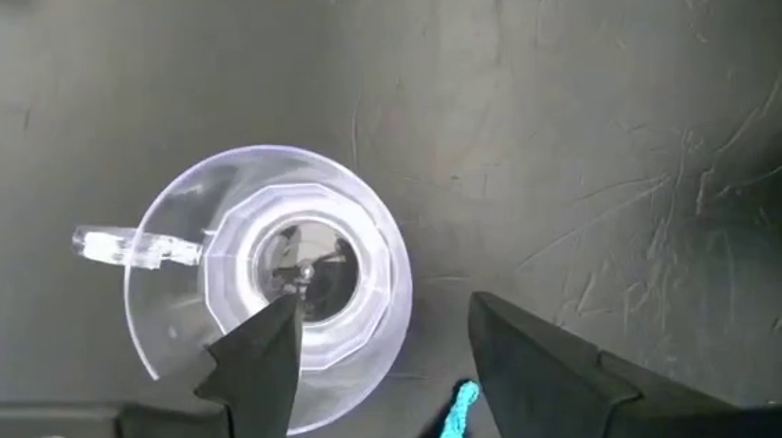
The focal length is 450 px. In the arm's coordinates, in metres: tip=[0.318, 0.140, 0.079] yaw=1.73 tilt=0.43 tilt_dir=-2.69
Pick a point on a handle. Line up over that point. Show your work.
Handle: at (104, 243)
Spot straight below the gripper: (390, 286)
Offset right in the image: about -0.077 m
Offset up in the image: about 0.016 m
Image right, in the arm's axes = (cos(yaw), sin(yaw)) = (cos(1.73), sin(1.73)) = (-0.159, 0.987)
Image up, in the arm's axes = (-sin(yaw), cos(yaw)) = (-0.987, -0.159)
Move = offset right * image right + offset up * image up = -0.077 * (-0.159, 0.987) + 0.016 * (-0.987, -0.159) = (-0.004, -0.079) m
Target = tip + move = (0.318, 0.140) + (-0.004, -0.079) = (0.314, 0.061) m
Distance to move = sqrt((-0.004)^2 + (-0.079)^2) = 0.079 m
Lined up before moving (within 0.02 m)? 0.079 >= 0.02, so no
